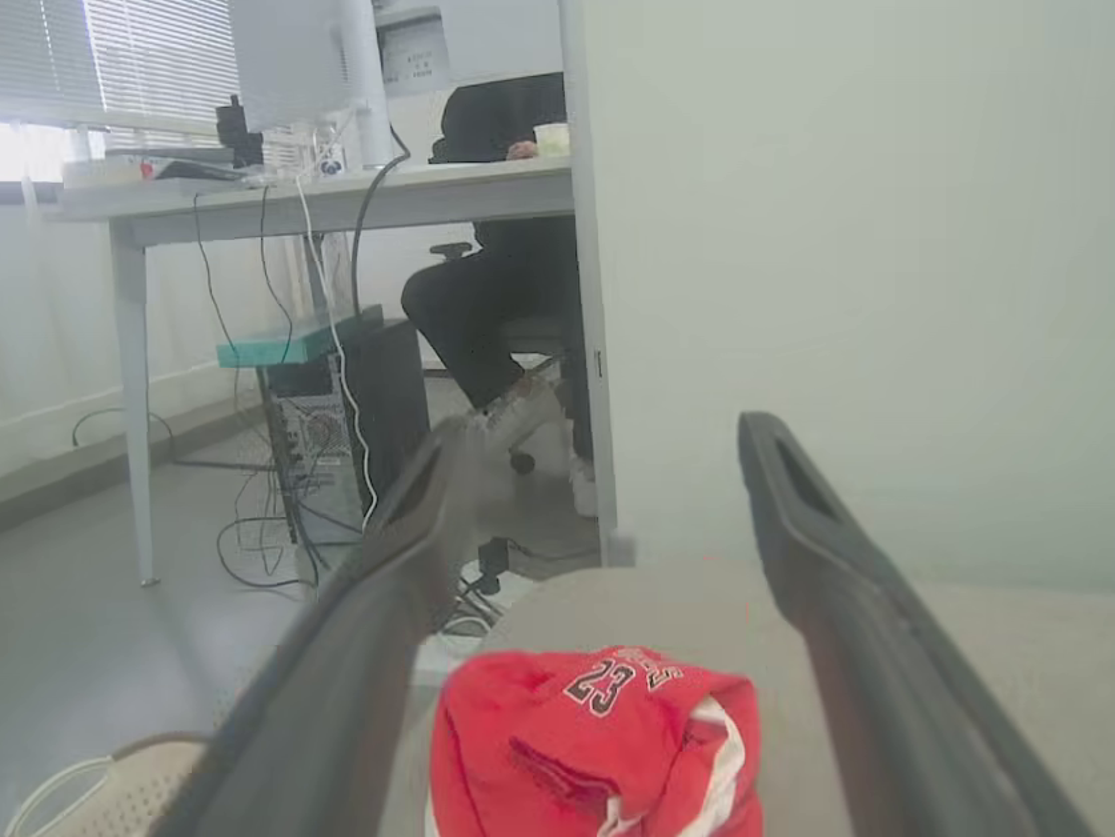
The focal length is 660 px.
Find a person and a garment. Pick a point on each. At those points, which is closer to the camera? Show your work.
Person: pixel (492, 279), depth ≈ 174.7 cm
Garment: pixel (598, 744), depth ≈ 32.5 cm
Compare the depths: 32.5 < 174.7
Answer: garment
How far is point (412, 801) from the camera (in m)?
0.369
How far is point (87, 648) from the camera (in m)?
1.220
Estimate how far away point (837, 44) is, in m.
0.719
